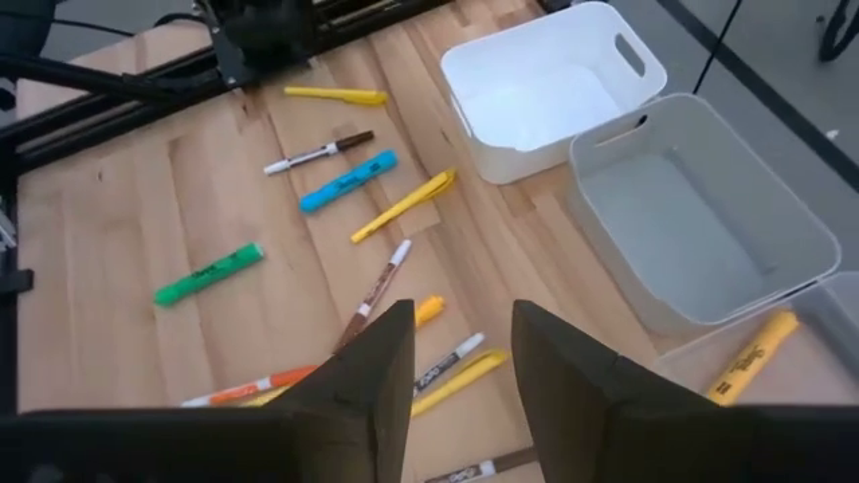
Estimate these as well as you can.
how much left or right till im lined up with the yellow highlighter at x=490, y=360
right: 47 millimetres
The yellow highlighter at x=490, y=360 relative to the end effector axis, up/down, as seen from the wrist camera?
down: 180 millimetres
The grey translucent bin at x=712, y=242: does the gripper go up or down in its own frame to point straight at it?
down
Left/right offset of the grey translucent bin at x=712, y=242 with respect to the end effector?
right: 267 millimetres
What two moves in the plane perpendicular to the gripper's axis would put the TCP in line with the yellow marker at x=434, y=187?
left: 2 millimetres, then down: 52 millimetres
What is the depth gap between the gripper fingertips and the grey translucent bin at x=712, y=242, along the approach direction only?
298 millimetres
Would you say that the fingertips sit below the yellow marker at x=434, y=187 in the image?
yes
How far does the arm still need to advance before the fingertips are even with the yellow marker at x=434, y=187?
369 millimetres
